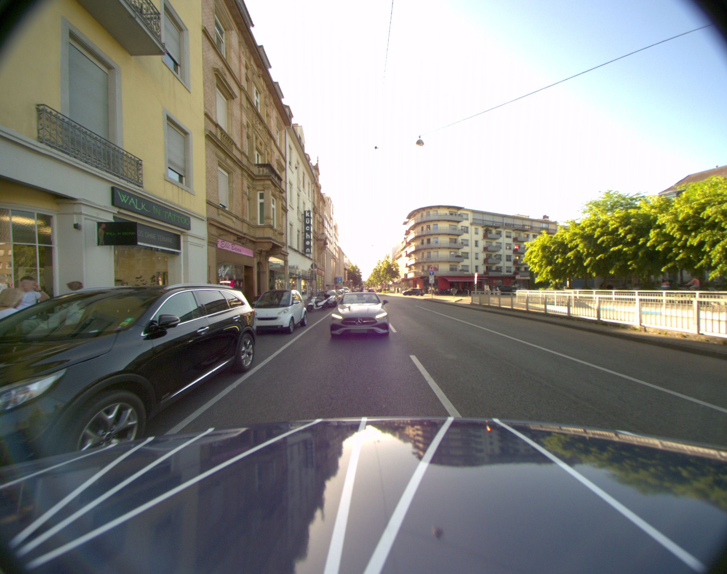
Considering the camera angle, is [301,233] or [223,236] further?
[301,233]

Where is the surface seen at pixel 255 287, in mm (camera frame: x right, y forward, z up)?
(-6696, 15588, 155)

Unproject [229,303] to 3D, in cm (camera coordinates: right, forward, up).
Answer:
(-257, 483, -25)

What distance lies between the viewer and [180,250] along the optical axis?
32.0ft

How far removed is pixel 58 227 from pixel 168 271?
3.74 meters

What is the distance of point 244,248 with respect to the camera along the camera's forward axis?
1433 cm

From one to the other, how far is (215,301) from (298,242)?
2263cm

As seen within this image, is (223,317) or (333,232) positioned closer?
(223,317)

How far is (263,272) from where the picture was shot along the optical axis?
1736 centimetres

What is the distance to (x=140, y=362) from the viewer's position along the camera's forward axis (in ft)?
8.29

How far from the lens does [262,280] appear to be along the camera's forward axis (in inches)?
682

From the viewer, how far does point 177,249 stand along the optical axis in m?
9.72

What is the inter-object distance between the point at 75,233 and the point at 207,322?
5210mm

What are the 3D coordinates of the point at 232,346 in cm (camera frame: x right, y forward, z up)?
(-226, 436, -97)

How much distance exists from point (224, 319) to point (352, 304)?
5.94m

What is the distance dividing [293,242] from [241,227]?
34.3 ft

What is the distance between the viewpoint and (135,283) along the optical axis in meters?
10.5

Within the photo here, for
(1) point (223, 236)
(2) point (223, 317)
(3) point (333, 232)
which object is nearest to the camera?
(2) point (223, 317)

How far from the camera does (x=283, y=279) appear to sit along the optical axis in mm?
21763

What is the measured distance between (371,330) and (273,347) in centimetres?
285

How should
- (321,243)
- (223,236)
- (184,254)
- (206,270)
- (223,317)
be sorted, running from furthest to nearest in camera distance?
1. (321,243)
2. (223,236)
3. (206,270)
4. (184,254)
5. (223,317)

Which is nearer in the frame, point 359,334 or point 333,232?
point 359,334

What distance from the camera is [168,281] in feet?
31.9
